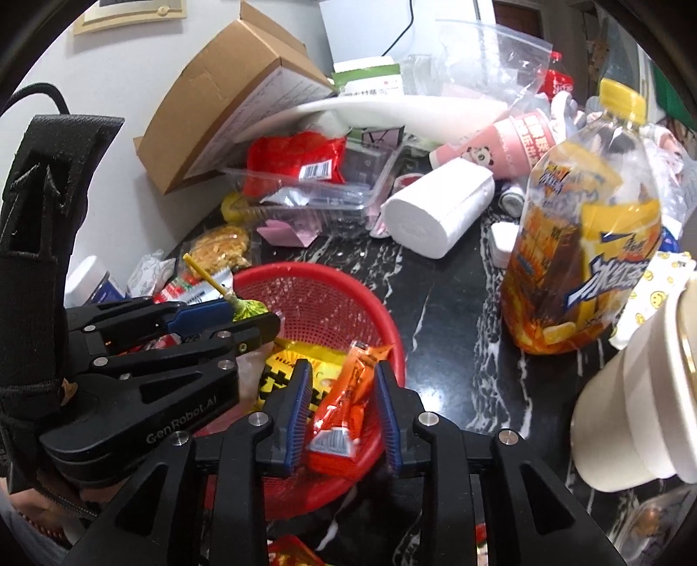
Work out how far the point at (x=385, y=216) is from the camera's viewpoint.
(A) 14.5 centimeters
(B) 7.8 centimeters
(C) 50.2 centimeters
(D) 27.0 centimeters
D
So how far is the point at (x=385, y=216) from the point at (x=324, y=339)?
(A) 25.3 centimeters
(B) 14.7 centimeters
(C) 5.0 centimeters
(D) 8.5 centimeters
B
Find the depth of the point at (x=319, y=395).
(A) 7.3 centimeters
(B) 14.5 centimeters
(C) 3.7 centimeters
B
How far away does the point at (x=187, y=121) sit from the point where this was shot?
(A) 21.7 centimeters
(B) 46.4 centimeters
A
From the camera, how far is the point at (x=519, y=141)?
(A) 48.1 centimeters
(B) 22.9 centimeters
B
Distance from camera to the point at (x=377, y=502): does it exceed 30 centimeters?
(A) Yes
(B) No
B
